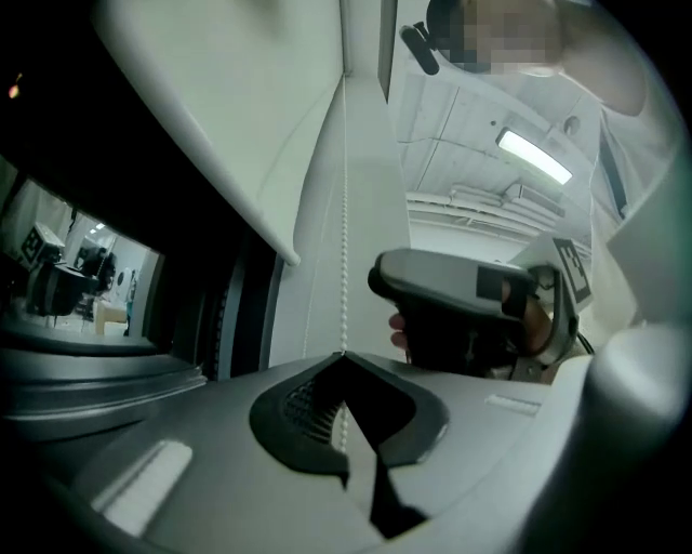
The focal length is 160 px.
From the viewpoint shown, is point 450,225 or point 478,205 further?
point 450,225

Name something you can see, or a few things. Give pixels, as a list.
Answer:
- bead chain (344,260)

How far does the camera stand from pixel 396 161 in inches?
13.57

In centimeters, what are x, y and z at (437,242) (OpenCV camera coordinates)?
(126.5, -44.0, 202.1)

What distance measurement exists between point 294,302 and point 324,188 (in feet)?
0.803

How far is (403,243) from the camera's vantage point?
11.14 inches

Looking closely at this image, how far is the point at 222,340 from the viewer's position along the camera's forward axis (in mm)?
179

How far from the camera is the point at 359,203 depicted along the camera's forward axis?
12.28 inches

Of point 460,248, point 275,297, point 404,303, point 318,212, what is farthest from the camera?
point 460,248

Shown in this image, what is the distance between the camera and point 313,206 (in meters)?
0.315

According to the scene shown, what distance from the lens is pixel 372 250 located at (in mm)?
283

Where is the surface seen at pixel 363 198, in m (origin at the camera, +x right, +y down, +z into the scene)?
(0.040, -0.158, 0.315)

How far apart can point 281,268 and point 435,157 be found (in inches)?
81.69

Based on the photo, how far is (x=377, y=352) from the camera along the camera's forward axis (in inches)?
9.29

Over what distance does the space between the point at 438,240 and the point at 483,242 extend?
0.839 m

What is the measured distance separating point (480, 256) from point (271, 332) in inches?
107.75

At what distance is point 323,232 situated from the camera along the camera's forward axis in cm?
29.7

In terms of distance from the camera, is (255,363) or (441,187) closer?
(255,363)
